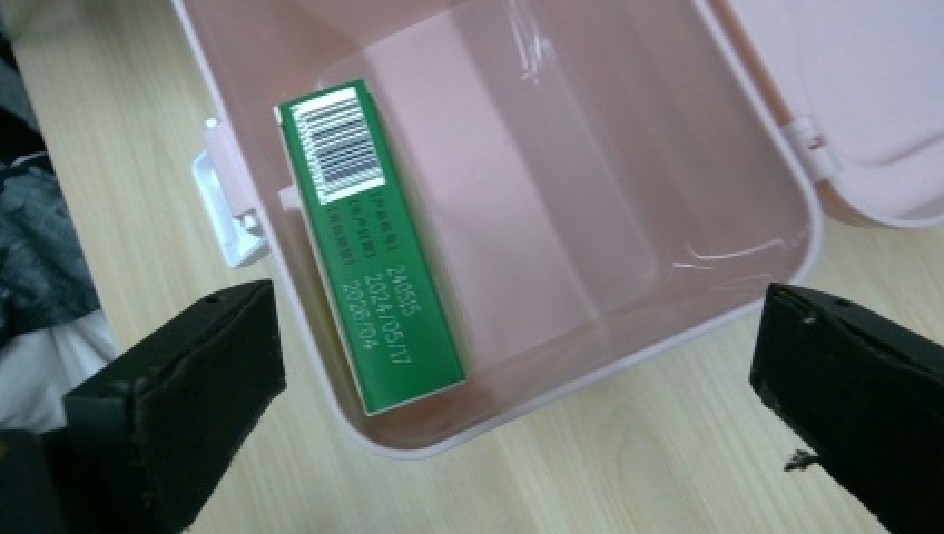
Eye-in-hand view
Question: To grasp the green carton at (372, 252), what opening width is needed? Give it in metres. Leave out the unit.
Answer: 0.028

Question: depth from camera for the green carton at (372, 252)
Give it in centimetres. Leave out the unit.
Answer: 13.3

